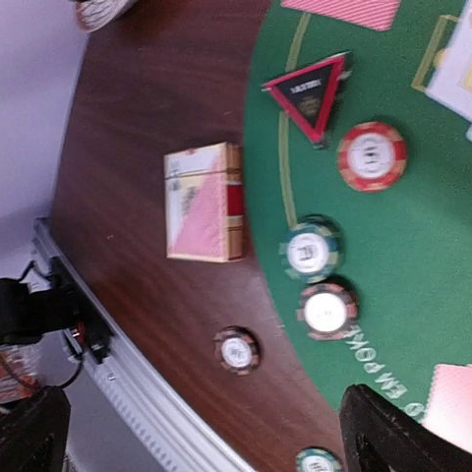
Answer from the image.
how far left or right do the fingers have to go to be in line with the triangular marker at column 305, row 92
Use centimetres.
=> Right: 6.8 cm.
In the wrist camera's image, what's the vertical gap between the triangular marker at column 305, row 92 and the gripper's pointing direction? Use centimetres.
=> Up: 9.2 cm.
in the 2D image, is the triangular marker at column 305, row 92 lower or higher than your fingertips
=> Higher.
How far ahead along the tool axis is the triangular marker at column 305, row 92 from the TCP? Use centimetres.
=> About 15.9 cm.
